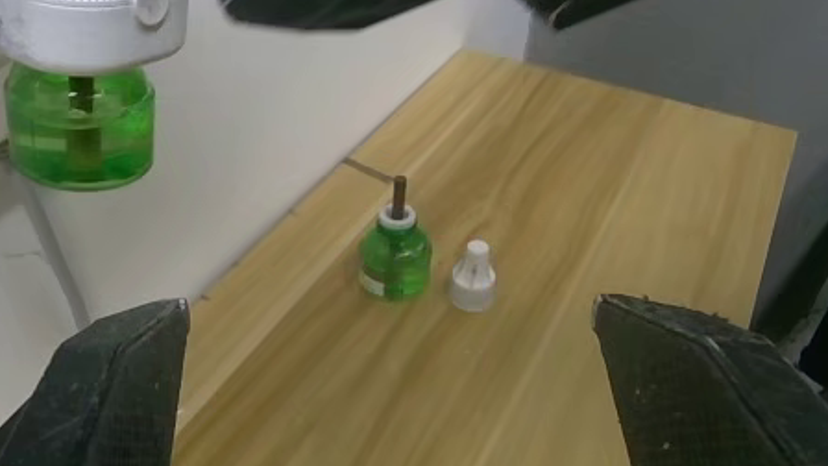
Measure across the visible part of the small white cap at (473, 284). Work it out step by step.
Real size ≈ 4.1 cm
Opposite edges: (473, 241), (473, 311)
Size in pixels = 311 − 241 = 70 px
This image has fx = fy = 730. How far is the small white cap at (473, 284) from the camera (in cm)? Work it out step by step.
Distance = focal length × real size ÷ size in pixels = 730 × 4.1 ÷ 70 = 42.8 cm
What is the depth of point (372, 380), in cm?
39.3
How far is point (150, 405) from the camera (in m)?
0.081
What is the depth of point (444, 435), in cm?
36.5
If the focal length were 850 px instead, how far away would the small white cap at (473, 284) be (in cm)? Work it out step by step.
Distance = focal length × real size ÷ size in pixels = 850 × 4.1 ÷ 70 = 49.8 cm
